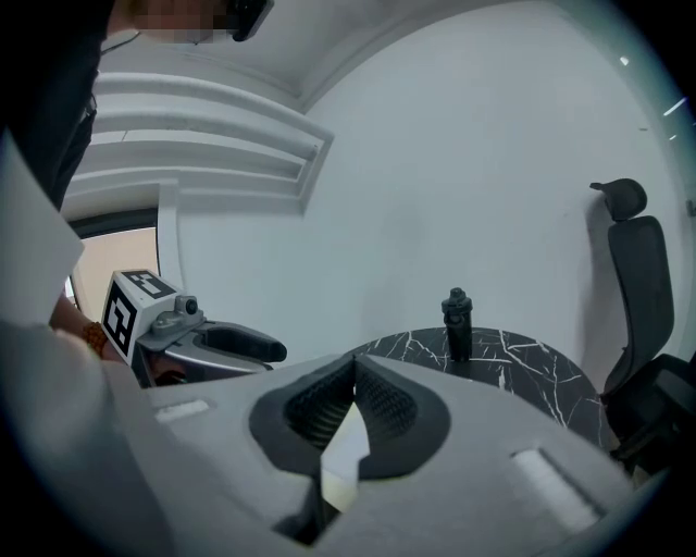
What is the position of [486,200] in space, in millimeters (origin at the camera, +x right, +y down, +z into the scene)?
(622, -333, 582)

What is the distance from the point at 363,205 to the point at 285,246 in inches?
26.09

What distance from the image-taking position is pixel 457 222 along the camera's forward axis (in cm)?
68.5

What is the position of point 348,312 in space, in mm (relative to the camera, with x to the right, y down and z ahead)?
(-12, 297, 1222)

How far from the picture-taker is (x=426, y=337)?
24.90 inches

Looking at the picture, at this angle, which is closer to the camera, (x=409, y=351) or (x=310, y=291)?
(x=409, y=351)

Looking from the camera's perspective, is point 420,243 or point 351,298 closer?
point 420,243

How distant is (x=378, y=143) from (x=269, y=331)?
1404 mm

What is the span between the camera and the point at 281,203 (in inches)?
48.30

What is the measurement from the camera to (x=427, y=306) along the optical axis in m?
0.841

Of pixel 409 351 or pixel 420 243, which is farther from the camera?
pixel 420 243

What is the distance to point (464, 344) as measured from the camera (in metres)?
0.410

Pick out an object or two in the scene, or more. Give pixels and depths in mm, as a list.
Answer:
- bottle (457, 323): 411 mm

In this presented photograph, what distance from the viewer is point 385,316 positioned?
1022 mm

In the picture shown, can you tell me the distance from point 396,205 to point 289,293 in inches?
37.08

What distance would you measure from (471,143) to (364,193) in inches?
25.61

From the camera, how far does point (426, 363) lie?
46.7cm

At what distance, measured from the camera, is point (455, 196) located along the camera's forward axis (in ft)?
2.183
